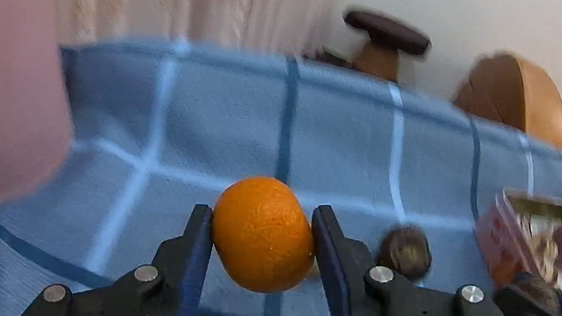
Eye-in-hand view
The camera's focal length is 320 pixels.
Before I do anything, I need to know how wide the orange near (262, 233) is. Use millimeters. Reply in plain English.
The width across the orange near (262, 233) works out to 34 millimeters.
